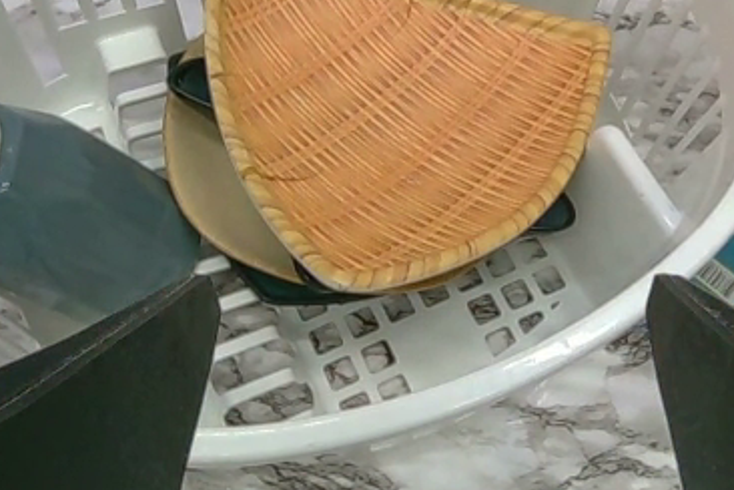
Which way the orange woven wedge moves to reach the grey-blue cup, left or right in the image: left.
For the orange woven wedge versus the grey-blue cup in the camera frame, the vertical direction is up.
